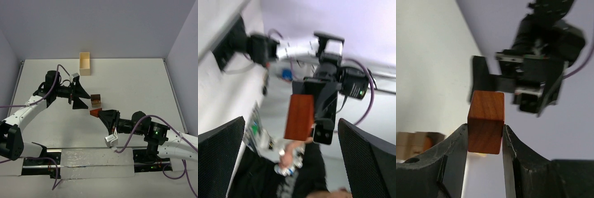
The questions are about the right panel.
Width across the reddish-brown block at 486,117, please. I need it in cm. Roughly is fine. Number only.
3

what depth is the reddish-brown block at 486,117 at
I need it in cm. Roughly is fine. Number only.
14

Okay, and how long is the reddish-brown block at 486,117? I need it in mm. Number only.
58

